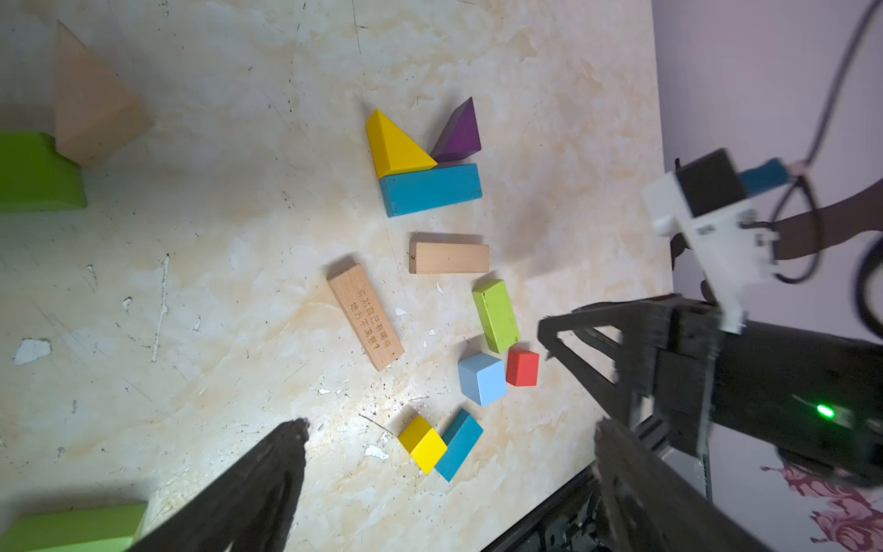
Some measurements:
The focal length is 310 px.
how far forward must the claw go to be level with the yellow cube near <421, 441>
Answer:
3.7 inches
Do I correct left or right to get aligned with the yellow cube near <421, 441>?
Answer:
Left
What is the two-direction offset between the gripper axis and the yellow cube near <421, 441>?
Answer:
Left: 0.7 inches, down: 5.4 inches
